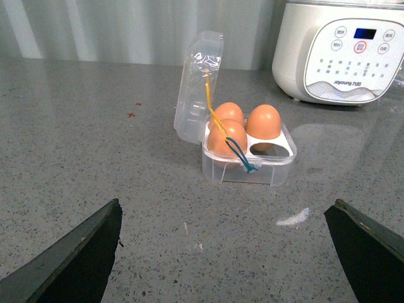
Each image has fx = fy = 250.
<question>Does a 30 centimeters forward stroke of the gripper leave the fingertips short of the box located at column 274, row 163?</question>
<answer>Nope</answer>
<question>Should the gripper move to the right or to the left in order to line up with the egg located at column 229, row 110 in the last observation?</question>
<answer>right</answer>
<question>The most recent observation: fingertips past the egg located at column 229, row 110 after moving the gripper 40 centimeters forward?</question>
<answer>Yep</answer>
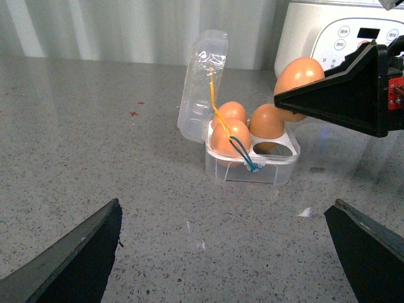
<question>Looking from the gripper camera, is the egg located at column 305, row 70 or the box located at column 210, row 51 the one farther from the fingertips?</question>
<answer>egg</answer>
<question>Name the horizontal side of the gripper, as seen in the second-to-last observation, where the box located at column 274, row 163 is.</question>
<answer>right</answer>
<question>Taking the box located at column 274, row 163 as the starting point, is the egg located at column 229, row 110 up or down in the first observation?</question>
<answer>up</answer>
